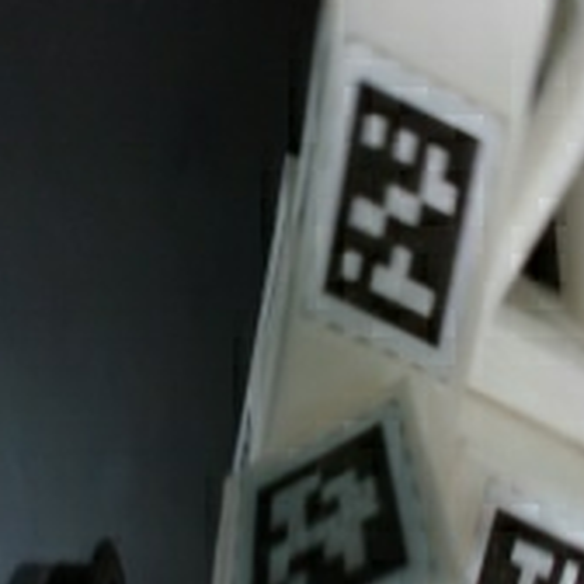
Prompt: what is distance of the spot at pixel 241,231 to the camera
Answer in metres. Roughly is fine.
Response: Approximately 0.19 metres

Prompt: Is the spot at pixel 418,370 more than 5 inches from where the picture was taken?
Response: No

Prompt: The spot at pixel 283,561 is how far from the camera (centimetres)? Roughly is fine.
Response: Approximately 7 centimetres

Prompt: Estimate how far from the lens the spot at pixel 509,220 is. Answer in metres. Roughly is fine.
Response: Approximately 0.10 metres

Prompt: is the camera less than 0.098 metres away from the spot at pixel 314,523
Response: Yes

